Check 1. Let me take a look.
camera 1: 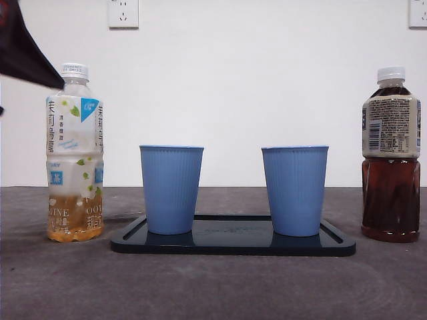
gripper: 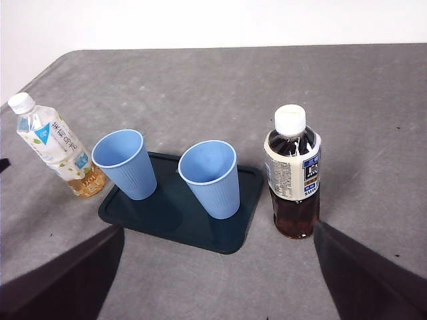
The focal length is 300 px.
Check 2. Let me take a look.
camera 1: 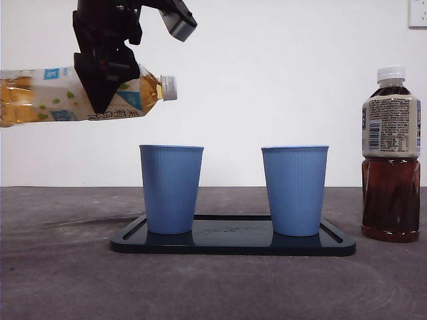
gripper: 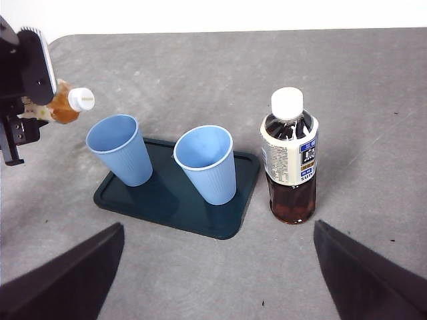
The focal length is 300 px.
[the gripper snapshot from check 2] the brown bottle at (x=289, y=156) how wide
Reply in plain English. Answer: Around 5.8 cm, I'd say.
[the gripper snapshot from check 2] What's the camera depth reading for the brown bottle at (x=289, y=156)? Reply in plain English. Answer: The camera is 31.7 cm from the brown bottle at (x=289, y=156).
